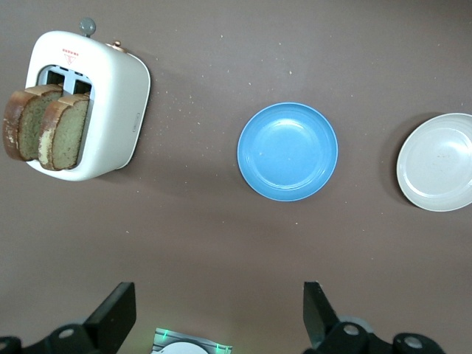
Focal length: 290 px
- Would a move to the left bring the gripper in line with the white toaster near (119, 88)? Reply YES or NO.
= YES
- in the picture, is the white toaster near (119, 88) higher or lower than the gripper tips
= higher
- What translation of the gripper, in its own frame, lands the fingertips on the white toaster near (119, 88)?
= 6.9 inches left, 7.0 inches up and 11.6 inches forward
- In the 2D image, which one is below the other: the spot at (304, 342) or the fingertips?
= the spot at (304, 342)
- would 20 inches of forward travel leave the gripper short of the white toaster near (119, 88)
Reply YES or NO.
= NO
